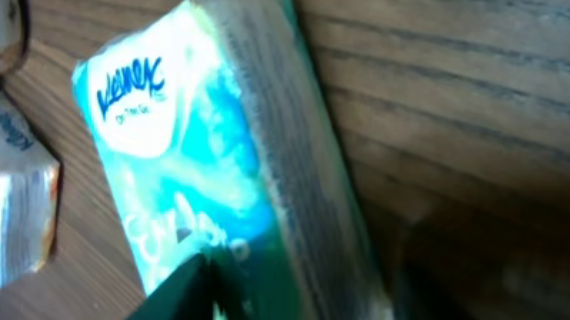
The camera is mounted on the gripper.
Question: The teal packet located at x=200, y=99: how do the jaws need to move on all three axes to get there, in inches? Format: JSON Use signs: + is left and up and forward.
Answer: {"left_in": 0.7, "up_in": 1.6, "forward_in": -0.1}

